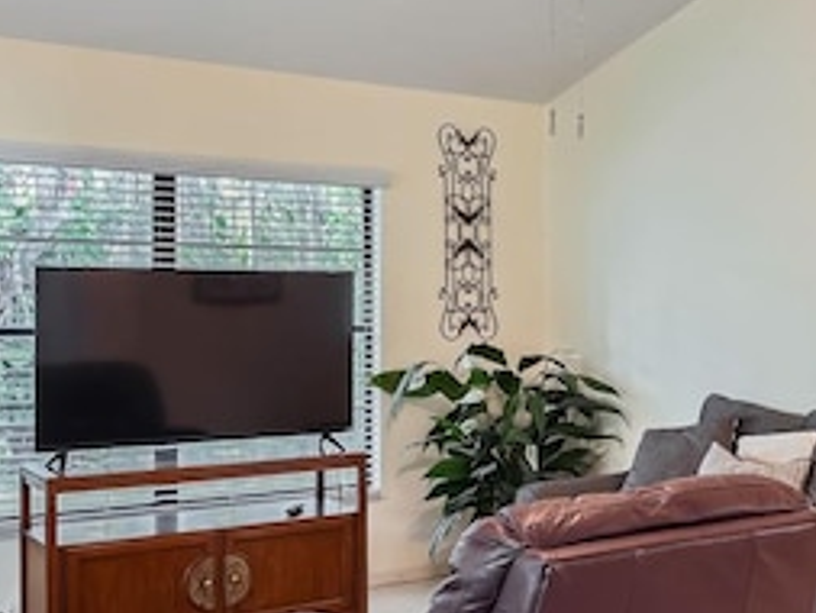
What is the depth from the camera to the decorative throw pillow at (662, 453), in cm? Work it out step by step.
Opposite edges: (624, 486), (711, 433)
True size across the view ≈ 43.9 cm
Apparent size = √((711 − 624)² + (486 − 433)²) = 102 px
Focal length ≈ 1200 px
Depth = focal length × true size / apparent size = 1200 × 43.9 / 102 = 516.5 cm
